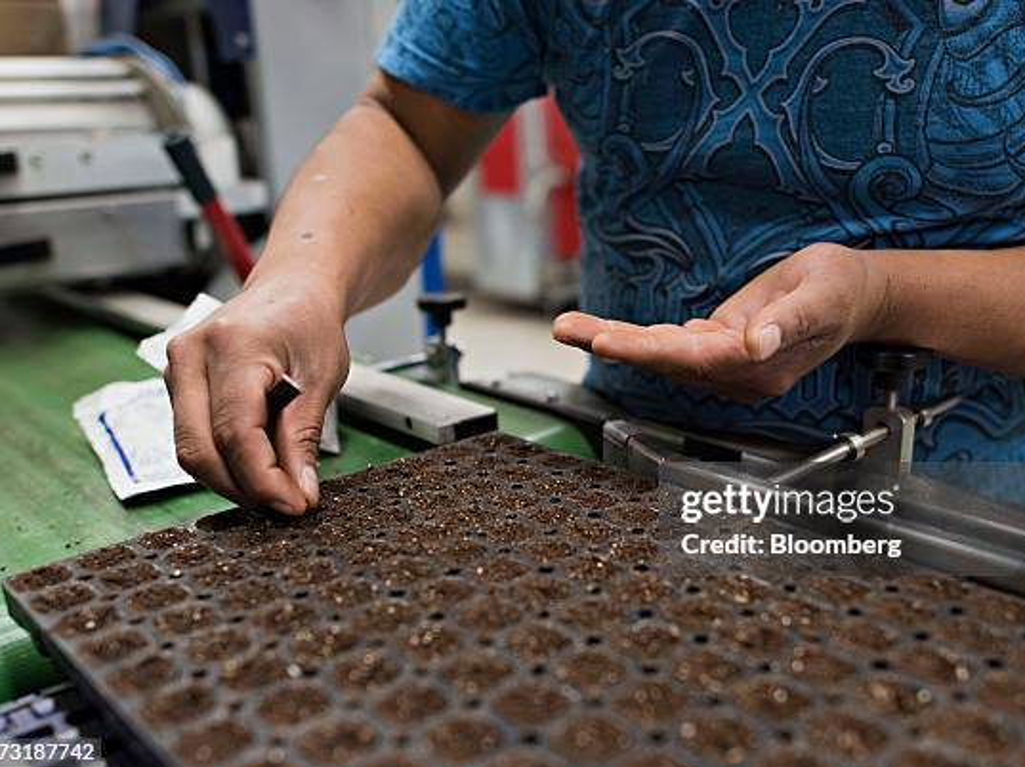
Q: Report the depth value at the metal rod at (835,455). Answer in inches. Answer in JSON.
A: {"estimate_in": 32.9}
Q: Tell me the width of the metal rod at (835,455) in the real world. Answer in inches. Answer in JSON.
A: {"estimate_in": 0.4}
